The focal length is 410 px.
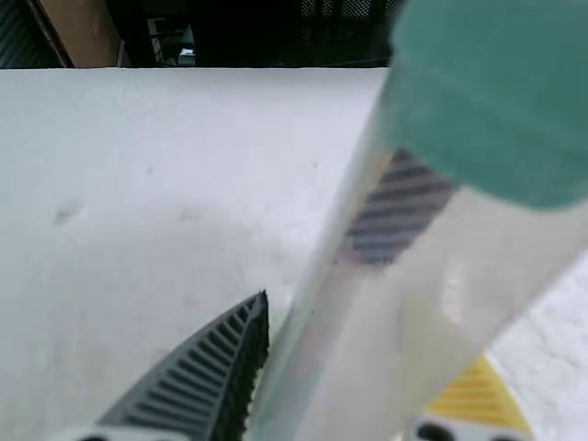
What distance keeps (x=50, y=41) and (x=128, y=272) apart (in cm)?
88.3

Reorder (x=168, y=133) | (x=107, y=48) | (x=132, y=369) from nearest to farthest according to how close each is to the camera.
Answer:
(x=132, y=369) < (x=168, y=133) < (x=107, y=48)

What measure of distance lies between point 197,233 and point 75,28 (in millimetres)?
965

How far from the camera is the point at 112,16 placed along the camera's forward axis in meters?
1.30

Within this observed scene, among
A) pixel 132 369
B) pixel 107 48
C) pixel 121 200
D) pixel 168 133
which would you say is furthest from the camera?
pixel 107 48

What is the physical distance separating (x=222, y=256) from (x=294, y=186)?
0.09 meters

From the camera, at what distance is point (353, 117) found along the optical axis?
42.8 centimetres

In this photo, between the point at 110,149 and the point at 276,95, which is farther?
the point at 276,95

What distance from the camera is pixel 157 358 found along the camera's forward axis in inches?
9.93

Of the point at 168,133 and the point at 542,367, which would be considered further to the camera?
the point at 168,133

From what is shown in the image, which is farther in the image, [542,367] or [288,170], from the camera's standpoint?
[288,170]

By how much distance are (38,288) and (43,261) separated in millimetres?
22

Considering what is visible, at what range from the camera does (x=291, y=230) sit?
1.063ft

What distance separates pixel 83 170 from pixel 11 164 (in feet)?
0.20

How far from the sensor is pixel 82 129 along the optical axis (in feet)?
1.29

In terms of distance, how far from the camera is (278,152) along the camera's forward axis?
38.5cm

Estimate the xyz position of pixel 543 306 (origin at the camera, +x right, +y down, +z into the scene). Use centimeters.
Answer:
(17.0, 5.8, 28.5)

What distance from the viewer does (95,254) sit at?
0.30 m

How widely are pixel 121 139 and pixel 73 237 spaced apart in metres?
0.12

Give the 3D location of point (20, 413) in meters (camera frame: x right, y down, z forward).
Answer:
(-0.151, 0.107, 0.228)

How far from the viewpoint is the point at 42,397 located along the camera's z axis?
0.23m

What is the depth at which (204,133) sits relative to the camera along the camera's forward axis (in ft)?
1.31

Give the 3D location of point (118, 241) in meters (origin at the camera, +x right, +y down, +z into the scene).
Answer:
(-0.130, 0.015, 0.309)
